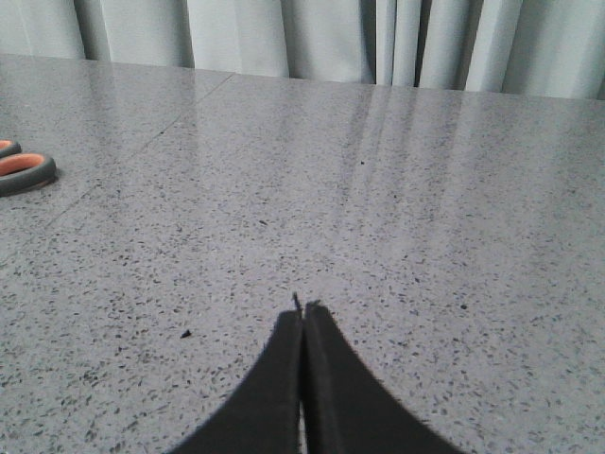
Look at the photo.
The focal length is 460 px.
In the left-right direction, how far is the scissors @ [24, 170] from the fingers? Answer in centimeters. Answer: left by 19.9 centimeters
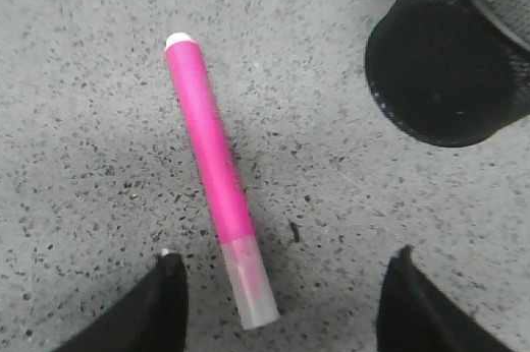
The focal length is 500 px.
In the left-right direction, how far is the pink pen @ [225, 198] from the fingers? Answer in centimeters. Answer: left by 2.5 centimeters
